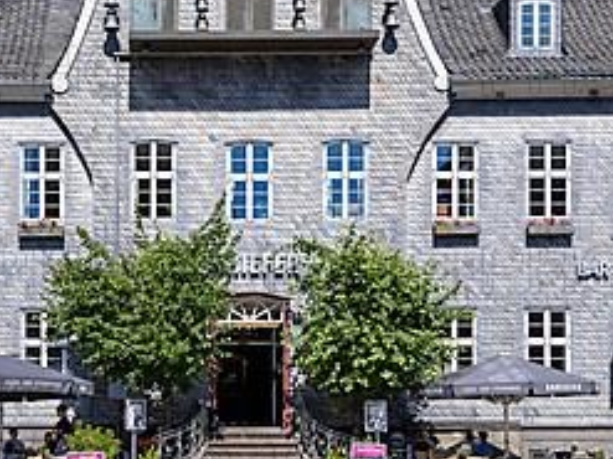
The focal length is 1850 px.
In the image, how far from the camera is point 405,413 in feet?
123

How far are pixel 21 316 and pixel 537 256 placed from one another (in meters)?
10.6

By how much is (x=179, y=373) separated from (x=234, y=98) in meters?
5.93

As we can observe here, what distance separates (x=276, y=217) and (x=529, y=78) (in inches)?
230

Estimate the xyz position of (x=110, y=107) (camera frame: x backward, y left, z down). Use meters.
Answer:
(-37.71, 4.00, -2.48)

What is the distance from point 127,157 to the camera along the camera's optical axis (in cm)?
3777

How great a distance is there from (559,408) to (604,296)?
96.8 inches

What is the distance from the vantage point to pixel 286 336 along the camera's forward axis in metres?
37.4

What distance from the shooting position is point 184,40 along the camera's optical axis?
1453 inches

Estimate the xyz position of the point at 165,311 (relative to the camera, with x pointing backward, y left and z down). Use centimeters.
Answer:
(-3541, 271, 157)

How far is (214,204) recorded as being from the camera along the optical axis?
37764 millimetres

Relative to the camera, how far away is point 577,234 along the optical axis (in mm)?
38148

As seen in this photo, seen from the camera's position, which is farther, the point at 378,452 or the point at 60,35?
the point at 60,35

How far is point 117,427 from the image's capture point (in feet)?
122

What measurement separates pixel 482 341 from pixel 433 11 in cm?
745

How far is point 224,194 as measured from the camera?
37.8m

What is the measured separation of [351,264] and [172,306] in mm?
3518

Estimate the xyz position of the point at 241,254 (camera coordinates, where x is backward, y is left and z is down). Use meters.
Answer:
(-37.62, 1.31, 0.50)

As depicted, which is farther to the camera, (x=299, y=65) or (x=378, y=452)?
(x=299, y=65)

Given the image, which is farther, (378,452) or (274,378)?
(274,378)

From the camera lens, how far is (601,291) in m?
38.2
